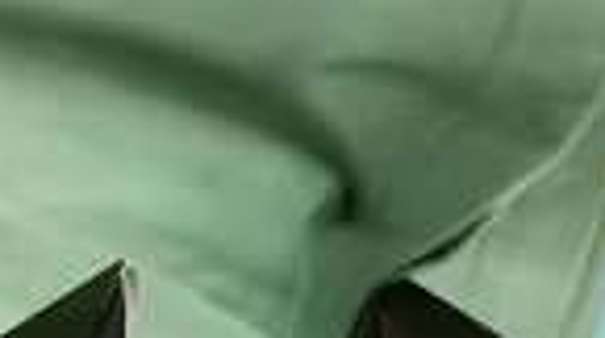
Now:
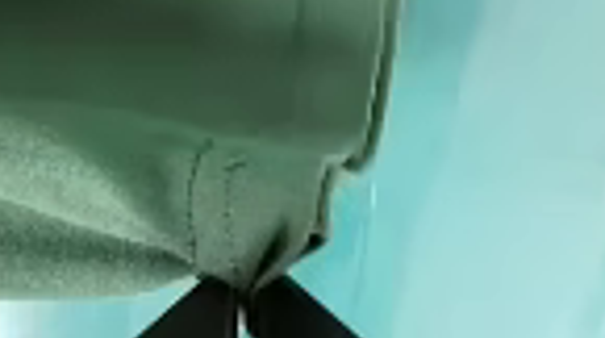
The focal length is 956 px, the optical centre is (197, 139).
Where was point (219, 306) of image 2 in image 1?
on the gripper
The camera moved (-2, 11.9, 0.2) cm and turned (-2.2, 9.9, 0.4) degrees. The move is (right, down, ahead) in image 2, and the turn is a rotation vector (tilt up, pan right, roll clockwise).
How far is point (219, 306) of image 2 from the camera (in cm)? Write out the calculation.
Same point in image 1: it moves with the camera, so can't triangulate
Depth by eye ≈ 14.4 cm
